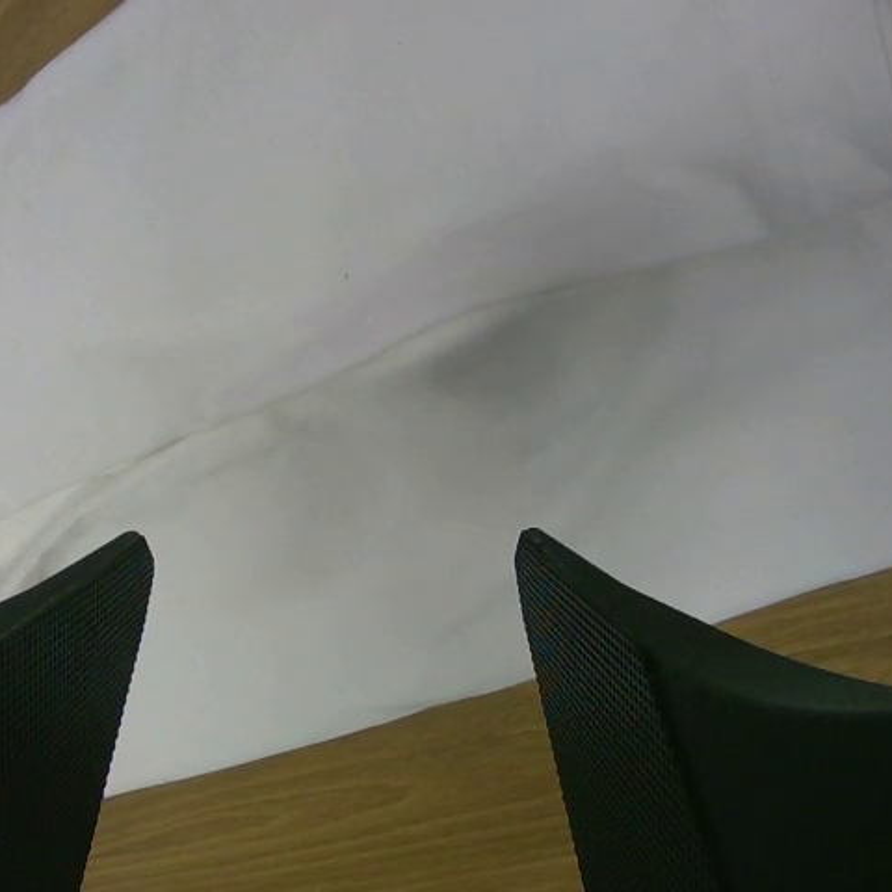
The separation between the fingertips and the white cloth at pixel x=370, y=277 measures 9 cm.
